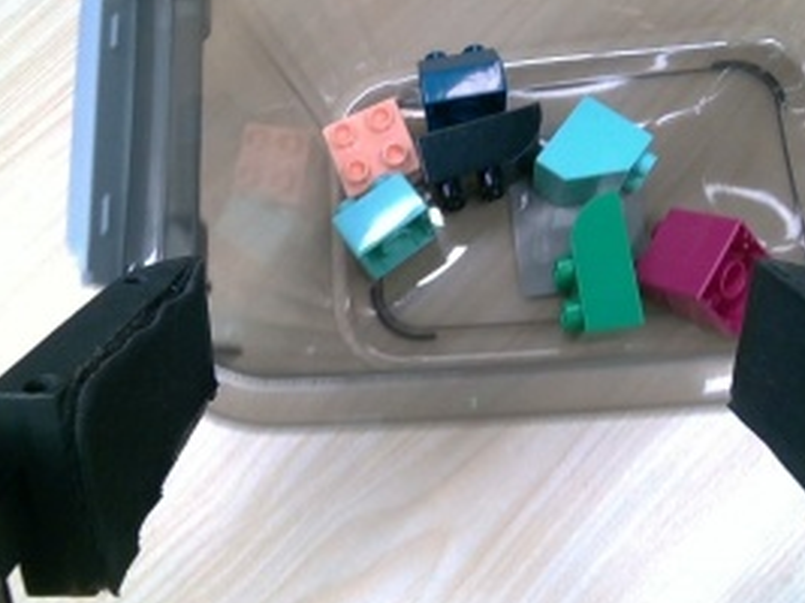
Between the magenta brick at 700,263 and the dark blue brick at 462,82, the distance is 108 millimetres.
Between the salmon brick at 375,143 and the green brick at 604,263, the distance is 99 millimetres.
The breadth of the salmon brick at 375,143 is about 32 millimetres.
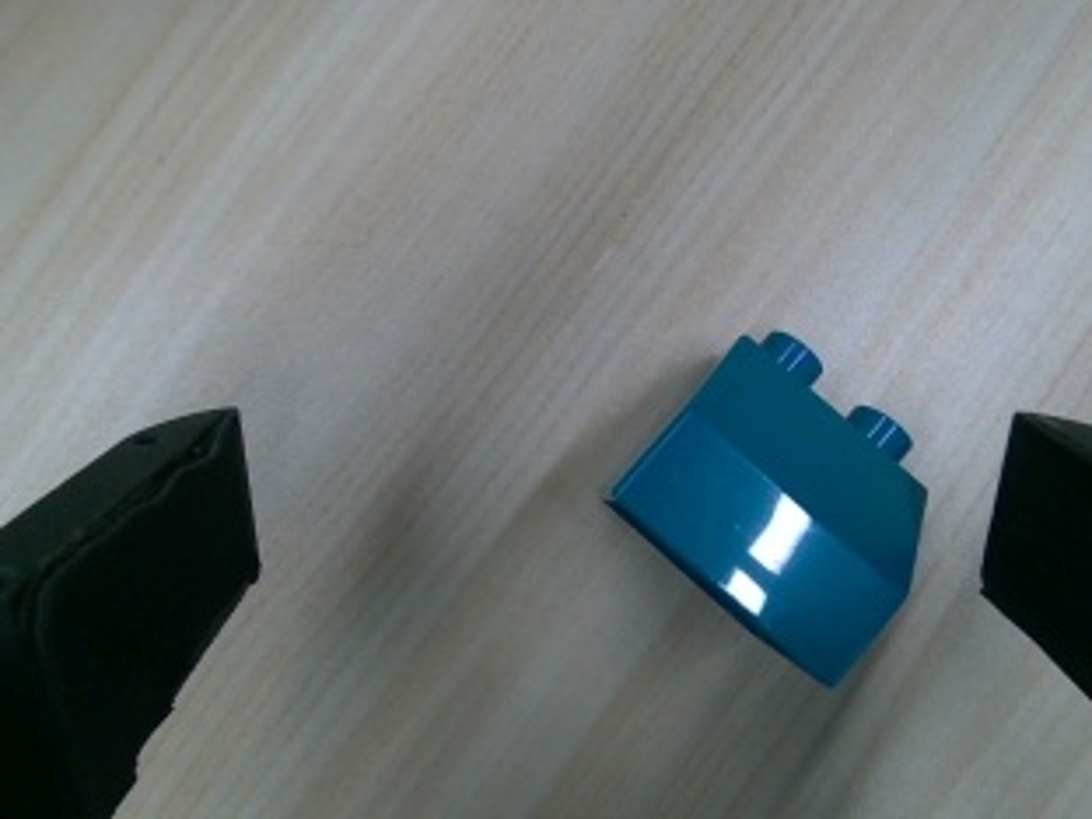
The breadth of the teal block is about 31 millimetres.
